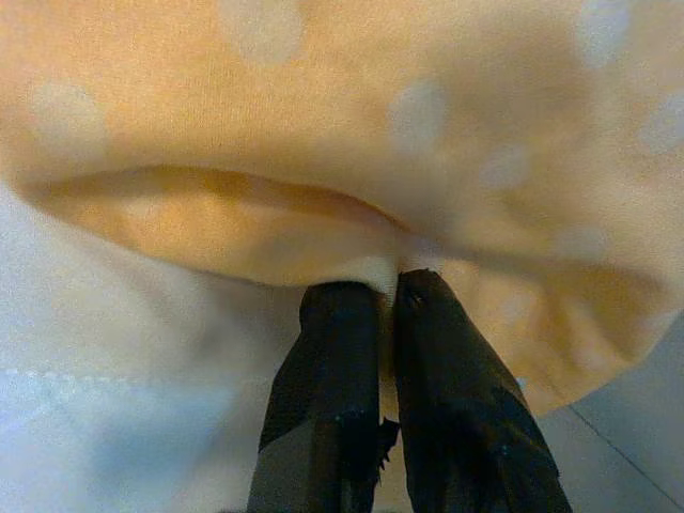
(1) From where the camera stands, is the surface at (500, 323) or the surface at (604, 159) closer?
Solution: The surface at (604, 159).
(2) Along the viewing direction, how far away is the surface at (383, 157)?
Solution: 2.7 inches.
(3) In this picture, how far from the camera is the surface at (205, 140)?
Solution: 2.5 inches.
